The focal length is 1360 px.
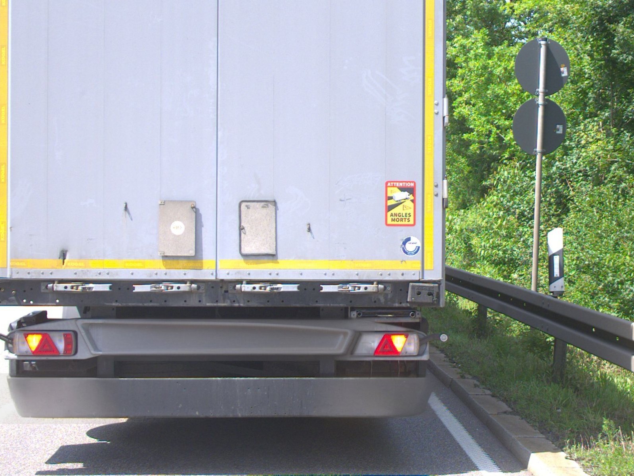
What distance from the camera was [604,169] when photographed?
1962 centimetres

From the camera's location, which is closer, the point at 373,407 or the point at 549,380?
the point at 373,407

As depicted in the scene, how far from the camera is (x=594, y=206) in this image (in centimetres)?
1998

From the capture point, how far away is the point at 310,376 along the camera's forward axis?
8.71m

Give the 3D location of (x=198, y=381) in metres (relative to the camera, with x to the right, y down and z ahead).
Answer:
(-0.76, 0.91, 8.66)

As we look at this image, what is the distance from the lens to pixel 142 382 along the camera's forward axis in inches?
330

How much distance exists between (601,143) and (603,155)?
4.87 ft

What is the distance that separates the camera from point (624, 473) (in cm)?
729

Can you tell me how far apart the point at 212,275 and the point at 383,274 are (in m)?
0.94

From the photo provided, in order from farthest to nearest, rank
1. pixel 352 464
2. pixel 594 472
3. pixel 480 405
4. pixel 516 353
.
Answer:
pixel 516 353, pixel 480 405, pixel 352 464, pixel 594 472

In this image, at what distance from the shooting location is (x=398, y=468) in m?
7.94

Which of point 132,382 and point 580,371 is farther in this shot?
point 580,371

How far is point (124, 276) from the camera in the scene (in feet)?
25.2

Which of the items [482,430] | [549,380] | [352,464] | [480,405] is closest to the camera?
[352,464]

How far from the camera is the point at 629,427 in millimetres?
8988

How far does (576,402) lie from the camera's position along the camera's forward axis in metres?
9.82

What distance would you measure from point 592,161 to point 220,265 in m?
14.1

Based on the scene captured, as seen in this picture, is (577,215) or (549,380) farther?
(577,215)

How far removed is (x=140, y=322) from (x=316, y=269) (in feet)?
6.74

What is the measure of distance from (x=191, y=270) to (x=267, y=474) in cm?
132

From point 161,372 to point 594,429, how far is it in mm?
2787

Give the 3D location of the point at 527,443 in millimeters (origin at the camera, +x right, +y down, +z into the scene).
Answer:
(1317, 1276, 8496)

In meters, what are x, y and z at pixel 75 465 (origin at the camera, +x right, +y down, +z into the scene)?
(-1.40, 1.31, 7.91)
